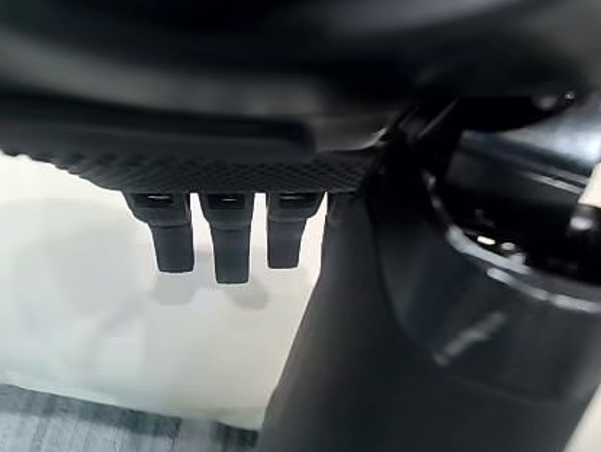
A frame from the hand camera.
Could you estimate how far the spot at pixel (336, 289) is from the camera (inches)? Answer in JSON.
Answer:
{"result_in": 3.0}
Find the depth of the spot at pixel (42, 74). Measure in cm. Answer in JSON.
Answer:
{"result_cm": 5.2}
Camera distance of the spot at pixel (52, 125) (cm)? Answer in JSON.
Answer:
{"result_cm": 5.8}
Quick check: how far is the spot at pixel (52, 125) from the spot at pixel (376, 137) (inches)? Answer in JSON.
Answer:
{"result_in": 1.8}
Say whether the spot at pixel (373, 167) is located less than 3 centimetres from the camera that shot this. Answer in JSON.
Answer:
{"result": false}
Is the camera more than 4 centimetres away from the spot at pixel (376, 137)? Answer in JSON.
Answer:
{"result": true}
